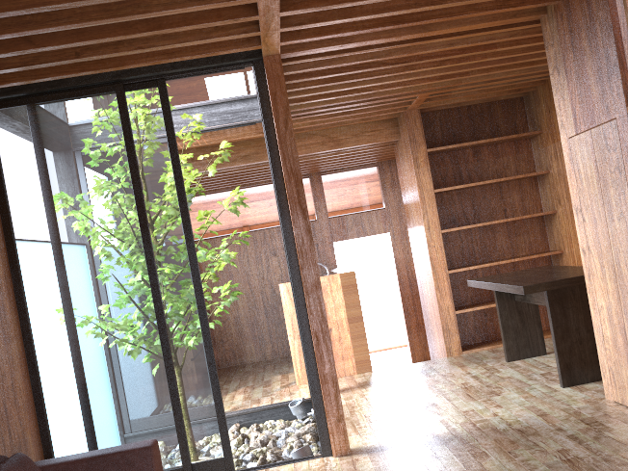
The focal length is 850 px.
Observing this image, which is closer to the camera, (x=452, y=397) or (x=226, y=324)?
(x=452, y=397)

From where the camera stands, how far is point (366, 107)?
284 inches

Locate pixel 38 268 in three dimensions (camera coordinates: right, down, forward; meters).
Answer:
(-1.51, 0.18, 4.80)

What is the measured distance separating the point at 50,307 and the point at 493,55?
3398 millimetres

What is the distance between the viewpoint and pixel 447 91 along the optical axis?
707 cm

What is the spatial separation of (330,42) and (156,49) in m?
1.04

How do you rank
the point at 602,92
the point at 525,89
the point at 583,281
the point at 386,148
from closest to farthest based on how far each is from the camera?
1. the point at 602,92
2. the point at 583,281
3. the point at 525,89
4. the point at 386,148

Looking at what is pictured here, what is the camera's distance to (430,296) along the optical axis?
8115mm

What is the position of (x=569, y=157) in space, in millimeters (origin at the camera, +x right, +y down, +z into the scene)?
(1497, -457, 4925)

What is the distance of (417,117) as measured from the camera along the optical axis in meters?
7.81

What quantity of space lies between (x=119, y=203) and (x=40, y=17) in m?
1.34

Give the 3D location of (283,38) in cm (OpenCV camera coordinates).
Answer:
(-16, -105, 460)

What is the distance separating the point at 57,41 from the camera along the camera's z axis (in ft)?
13.1

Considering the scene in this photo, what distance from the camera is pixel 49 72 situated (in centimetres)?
455

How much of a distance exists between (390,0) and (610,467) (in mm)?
2490

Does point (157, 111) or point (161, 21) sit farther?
point (157, 111)

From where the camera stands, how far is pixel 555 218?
791 cm

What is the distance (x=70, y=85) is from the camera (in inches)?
189

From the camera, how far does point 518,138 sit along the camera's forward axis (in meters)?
8.00

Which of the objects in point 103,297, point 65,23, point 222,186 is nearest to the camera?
point 65,23

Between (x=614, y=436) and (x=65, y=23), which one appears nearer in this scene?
(x=65, y=23)

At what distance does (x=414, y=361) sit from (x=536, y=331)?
349cm

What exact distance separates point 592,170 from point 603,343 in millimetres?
1034
